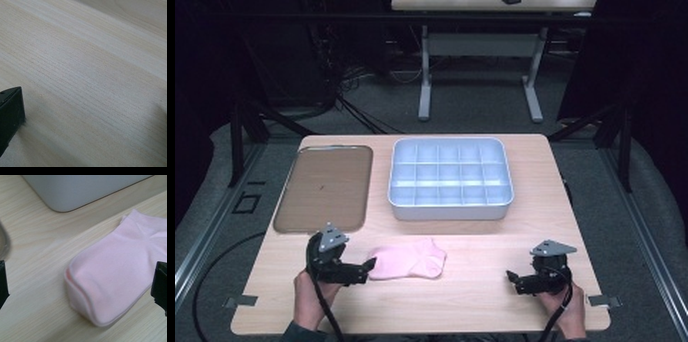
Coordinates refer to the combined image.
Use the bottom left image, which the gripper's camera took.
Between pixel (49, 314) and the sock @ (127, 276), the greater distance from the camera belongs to the sock @ (127, 276).
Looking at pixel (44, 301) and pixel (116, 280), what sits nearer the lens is pixel (44, 301).
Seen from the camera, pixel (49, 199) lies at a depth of 22 cm.
